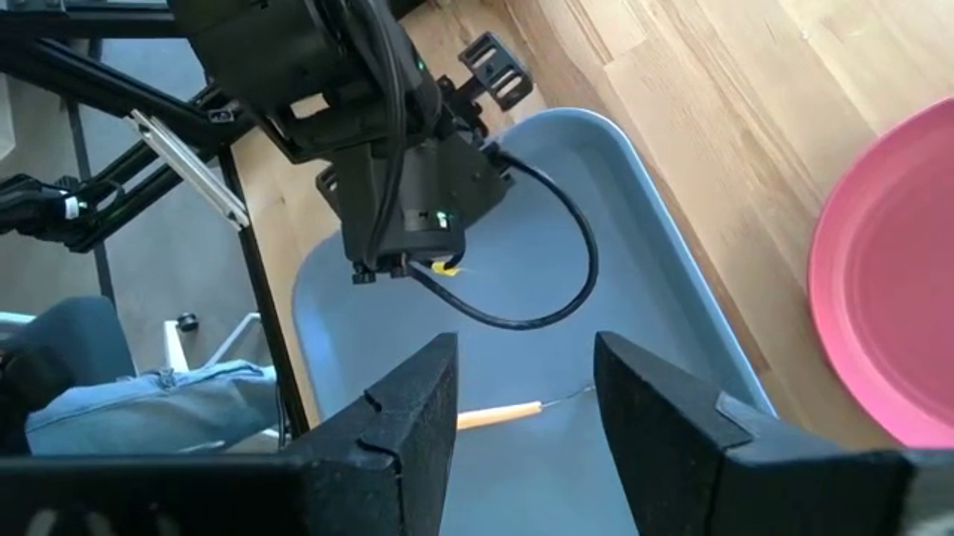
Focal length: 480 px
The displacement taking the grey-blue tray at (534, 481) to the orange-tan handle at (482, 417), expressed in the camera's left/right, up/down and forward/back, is 4.3 cm left, 4.6 cm up and 2.2 cm forward.
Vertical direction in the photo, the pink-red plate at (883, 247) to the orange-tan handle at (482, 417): down.
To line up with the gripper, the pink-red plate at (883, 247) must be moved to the left in this image.
